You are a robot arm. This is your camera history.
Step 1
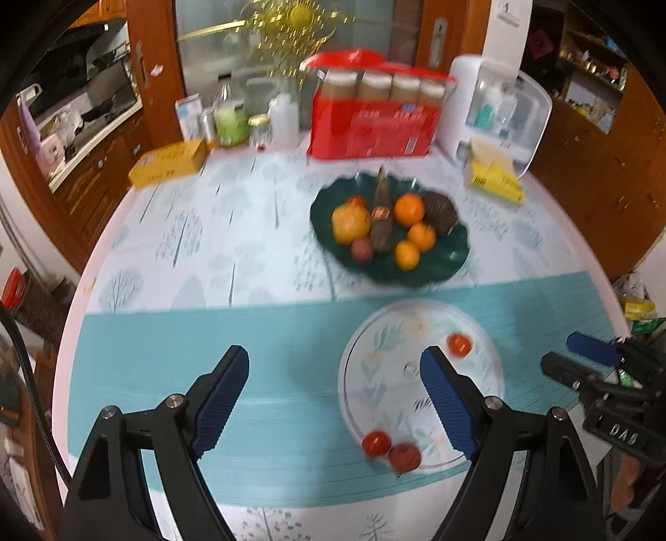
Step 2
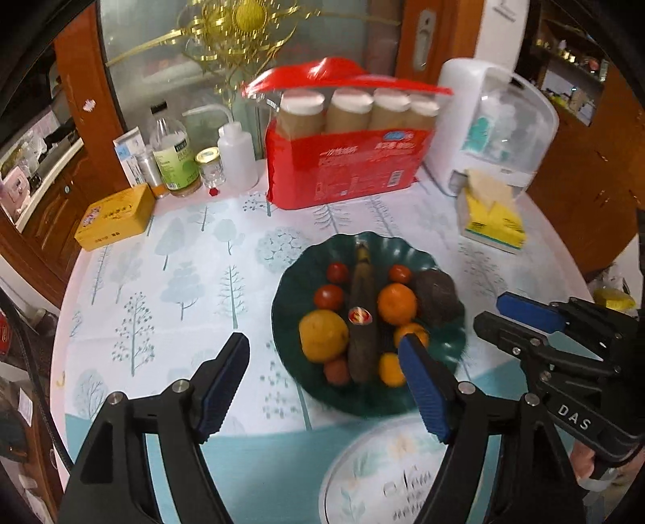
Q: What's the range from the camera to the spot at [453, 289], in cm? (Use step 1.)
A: 32.5 cm
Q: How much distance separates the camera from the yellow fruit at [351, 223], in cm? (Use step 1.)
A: 31.8 cm
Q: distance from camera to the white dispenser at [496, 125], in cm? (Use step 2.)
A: 35.9 cm
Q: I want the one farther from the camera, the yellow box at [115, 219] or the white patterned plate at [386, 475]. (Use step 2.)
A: the yellow box
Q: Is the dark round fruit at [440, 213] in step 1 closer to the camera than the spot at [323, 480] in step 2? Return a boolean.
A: false
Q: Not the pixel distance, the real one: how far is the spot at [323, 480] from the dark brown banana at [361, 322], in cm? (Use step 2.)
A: 18.5 cm
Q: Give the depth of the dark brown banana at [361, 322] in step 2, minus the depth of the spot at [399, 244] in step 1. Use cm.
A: -6.4 cm
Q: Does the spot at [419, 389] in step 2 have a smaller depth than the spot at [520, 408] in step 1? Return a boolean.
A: true
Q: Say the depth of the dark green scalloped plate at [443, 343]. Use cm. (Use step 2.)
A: 27.6 cm
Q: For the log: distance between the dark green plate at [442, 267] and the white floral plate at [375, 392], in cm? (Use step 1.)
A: 18.8 cm
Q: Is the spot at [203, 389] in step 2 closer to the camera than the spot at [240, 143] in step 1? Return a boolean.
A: true
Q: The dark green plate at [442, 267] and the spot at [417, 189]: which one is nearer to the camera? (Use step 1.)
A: the dark green plate at [442, 267]
